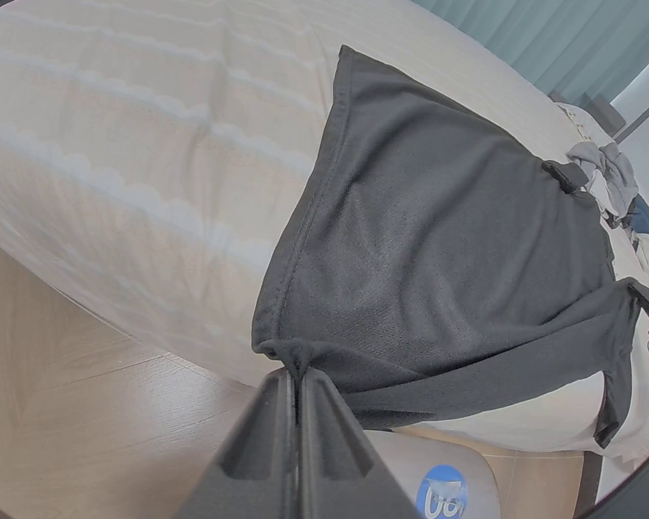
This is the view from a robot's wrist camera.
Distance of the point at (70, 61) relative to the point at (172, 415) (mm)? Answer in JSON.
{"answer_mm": 542}
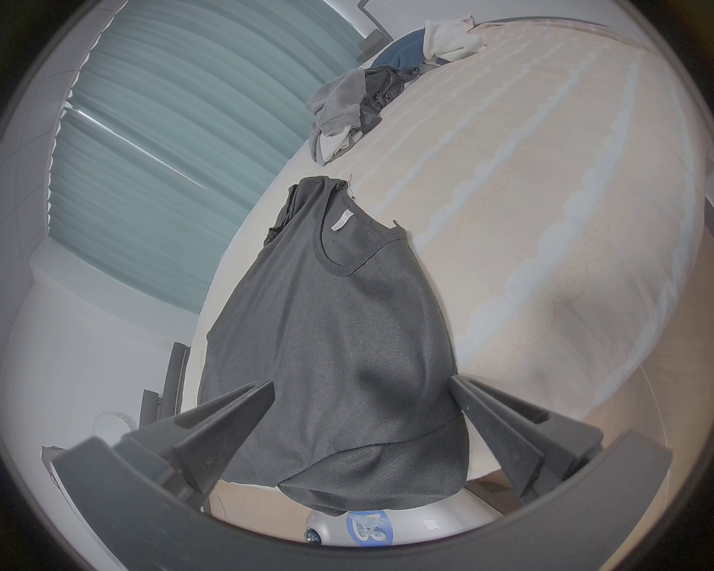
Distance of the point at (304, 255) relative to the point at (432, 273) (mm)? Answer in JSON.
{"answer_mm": 178}
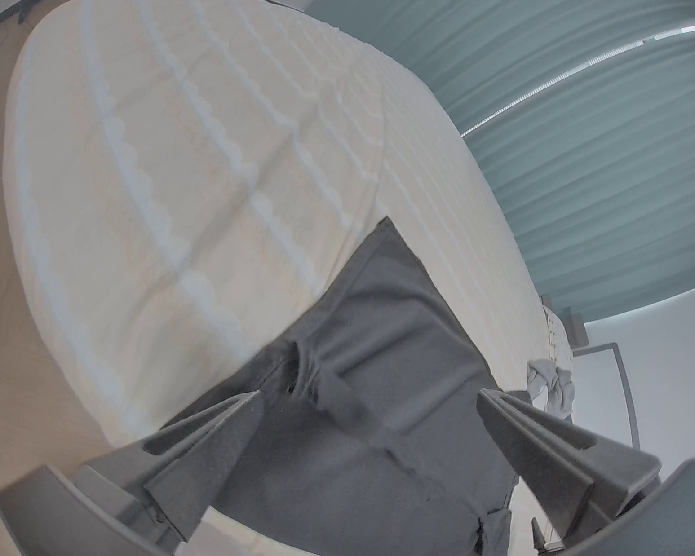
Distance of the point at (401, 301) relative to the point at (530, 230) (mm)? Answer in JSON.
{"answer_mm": 1665}
